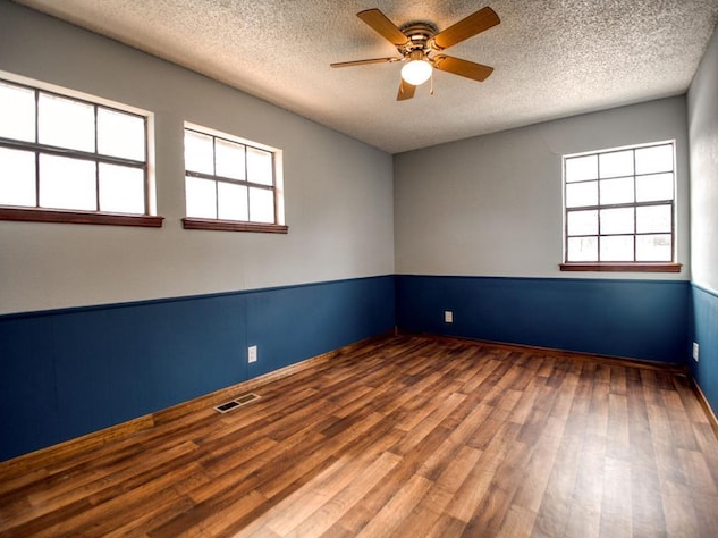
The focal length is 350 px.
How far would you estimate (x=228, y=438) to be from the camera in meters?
2.34

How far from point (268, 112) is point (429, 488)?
131 inches

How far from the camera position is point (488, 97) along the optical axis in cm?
337

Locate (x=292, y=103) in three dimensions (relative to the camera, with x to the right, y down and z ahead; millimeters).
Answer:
(-655, -1614, 3451)

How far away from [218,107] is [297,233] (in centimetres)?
135

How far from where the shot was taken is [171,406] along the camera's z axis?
8.67 feet

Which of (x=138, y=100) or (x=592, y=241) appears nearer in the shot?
(x=138, y=100)

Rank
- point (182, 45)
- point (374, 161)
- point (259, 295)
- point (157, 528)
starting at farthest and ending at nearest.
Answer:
point (374, 161)
point (259, 295)
point (182, 45)
point (157, 528)

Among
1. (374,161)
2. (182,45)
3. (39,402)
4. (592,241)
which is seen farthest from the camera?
(374,161)

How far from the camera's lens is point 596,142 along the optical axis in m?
3.77

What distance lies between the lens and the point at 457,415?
2593mm

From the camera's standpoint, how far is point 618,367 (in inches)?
144

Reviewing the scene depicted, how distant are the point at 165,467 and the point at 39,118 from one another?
221cm

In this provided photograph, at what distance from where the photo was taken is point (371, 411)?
2.70m

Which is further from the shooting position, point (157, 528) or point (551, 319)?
point (551, 319)

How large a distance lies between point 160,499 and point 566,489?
2032 millimetres

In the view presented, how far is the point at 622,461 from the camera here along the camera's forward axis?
2.01m

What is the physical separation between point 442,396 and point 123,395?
2.38 m

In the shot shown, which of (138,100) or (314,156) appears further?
(314,156)

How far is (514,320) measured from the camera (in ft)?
14.2

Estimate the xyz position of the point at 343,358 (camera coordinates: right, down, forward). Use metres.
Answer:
(-0.19, 1.05, 4.15)

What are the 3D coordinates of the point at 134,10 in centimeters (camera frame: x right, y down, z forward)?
(-133, -153, 209)

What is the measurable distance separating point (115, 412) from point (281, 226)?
1995 millimetres
